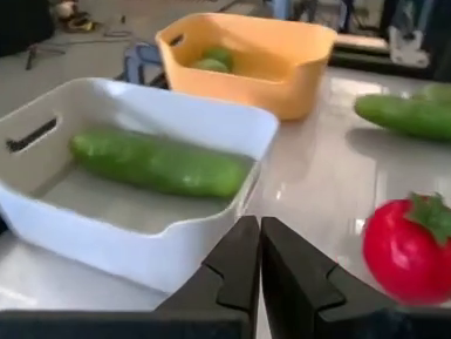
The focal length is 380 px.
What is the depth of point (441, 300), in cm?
23.0
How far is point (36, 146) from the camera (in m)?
0.314
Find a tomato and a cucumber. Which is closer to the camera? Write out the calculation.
Tomato: pixel (421, 238), depth ≈ 22.1 cm
Cucumber: pixel (424, 119), depth ≈ 40.0 cm
Compare the depths: 22.1 < 40.0
Closer: tomato
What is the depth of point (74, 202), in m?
0.325
